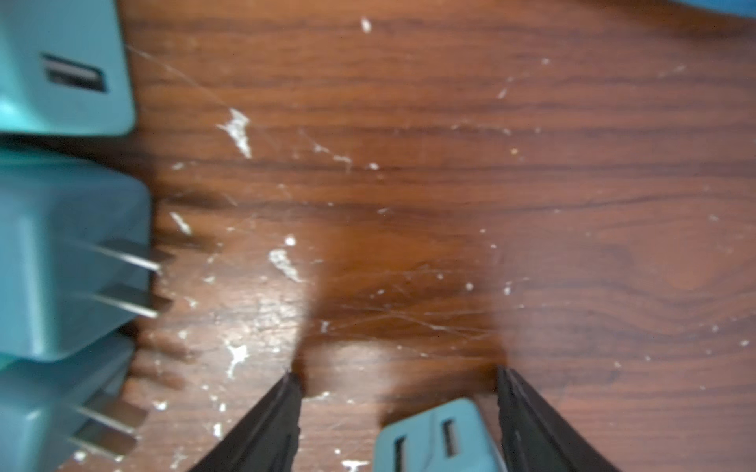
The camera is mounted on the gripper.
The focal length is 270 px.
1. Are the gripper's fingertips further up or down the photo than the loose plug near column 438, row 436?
up
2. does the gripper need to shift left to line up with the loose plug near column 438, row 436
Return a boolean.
false
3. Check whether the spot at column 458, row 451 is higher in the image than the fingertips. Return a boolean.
false
